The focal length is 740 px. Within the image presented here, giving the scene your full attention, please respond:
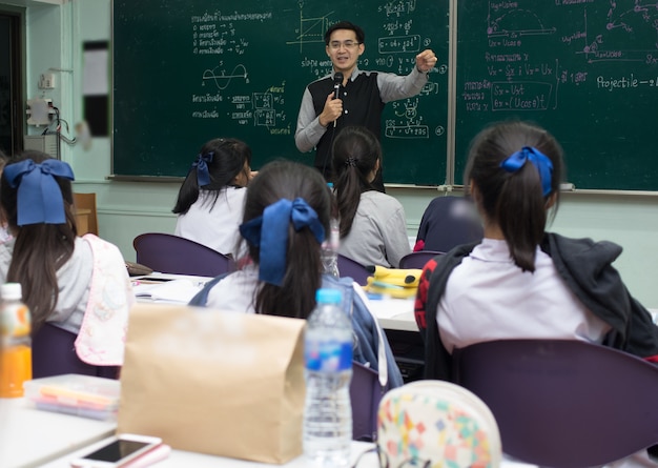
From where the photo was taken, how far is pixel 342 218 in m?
3.09

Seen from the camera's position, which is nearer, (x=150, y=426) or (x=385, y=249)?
(x=150, y=426)

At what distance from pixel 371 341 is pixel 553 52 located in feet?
10.6

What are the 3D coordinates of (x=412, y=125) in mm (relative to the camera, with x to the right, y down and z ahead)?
(536, -694, 4746)

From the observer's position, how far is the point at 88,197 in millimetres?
5777

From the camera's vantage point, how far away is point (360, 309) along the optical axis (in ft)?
5.17

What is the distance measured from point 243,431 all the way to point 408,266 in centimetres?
186

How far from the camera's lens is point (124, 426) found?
1065 millimetres

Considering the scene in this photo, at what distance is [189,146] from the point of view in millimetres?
5512

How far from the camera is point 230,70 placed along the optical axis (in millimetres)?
5344

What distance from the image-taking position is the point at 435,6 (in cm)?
457

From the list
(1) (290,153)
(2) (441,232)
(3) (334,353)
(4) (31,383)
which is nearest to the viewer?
(3) (334,353)

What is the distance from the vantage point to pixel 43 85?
1.52 meters

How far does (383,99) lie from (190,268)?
197 centimetres

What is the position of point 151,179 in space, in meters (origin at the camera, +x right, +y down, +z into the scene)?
(-1.35, -0.42, 5.62)

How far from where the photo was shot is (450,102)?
15.1ft

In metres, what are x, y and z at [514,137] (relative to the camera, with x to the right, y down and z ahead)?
(0.39, -0.21, 1.57)

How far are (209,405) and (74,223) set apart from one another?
1011mm

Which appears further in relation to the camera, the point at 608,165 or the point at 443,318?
the point at 608,165

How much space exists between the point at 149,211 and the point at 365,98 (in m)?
2.10

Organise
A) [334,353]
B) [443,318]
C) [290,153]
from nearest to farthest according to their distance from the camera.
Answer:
1. [334,353]
2. [443,318]
3. [290,153]

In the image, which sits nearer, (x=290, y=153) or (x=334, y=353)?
(x=334, y=353)

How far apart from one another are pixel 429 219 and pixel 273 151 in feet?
7.41
